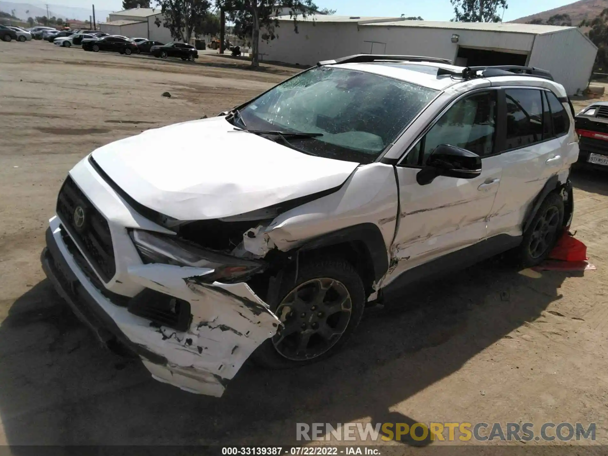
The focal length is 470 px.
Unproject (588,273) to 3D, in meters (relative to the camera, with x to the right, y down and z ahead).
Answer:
(3.13, 0.50, 5.20)

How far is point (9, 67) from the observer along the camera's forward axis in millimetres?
18117

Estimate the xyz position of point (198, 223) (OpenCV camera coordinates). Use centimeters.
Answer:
(-56, -3, 250)

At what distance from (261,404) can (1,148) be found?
6507mm

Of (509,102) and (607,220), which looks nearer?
(509,102)

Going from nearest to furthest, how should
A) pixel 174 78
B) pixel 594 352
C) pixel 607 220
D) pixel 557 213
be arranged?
1. pixel 594 352
2. pixel 557 213
3. pixel 607 220
4. pixel 174 78

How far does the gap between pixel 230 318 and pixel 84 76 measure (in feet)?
59.0

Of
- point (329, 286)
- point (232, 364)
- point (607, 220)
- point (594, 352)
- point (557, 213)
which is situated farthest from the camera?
point (607, 220)

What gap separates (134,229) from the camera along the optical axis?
2.48 metres

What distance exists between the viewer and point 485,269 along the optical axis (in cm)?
506

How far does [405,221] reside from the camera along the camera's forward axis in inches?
125

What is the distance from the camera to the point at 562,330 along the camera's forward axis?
13.3ft

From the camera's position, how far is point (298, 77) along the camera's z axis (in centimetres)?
435

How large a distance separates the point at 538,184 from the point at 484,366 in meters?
1.91

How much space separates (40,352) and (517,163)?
12.7ft

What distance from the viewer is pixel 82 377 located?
2.89 m

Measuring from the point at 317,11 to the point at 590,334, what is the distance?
4697 centimetres

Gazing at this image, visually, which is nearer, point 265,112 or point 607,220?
point 265,112

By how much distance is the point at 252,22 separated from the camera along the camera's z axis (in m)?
42.7

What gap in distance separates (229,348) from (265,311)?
274mm

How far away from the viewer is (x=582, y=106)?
85.3ft

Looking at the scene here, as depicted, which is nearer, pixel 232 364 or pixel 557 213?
pixel 232 364

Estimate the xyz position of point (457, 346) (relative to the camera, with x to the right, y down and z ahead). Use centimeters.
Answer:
(119, 92, 369)
